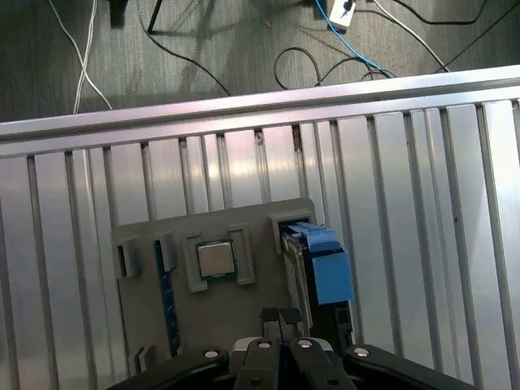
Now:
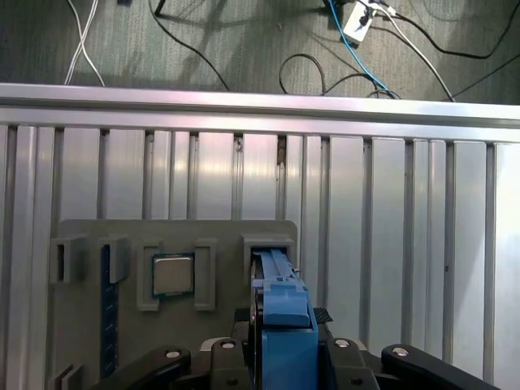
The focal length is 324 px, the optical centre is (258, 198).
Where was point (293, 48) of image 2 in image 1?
[284, 43]
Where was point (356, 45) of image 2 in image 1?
[344, 31]
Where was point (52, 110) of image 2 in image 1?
[98, 133]
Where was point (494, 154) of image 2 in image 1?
[483, 113]
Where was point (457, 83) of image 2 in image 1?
[447, 51]
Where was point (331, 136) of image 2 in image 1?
[338, 119]
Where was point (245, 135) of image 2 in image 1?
[264, 129]
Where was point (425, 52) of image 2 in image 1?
[412, 26]
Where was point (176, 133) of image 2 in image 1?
[205, 137]
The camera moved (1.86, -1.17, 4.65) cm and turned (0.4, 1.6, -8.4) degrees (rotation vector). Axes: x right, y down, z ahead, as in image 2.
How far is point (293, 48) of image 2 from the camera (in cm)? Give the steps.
Same point in image 1: (284, 43)
Lens distortion: small
Without the rotation = (284, 43) rotated by (-0.4, -1.6, 8.4) degrees = (297, 51)
Disparity in x = 297 - 293 = 4 px, too small to triangulate
Estimated depth ≈ 115.3 cm
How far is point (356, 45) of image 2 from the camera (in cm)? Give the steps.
Same point in image 1: (344, 31)
Lens distortion: small
Without the rotation = (344, 31) rotated by (-0.4, -1.6, 8.4) degrees = (357, 49)
Disparity in y = 49 - 45 = 4 px, too small to triangulate
Estimated depth ≈ 116.8 cm
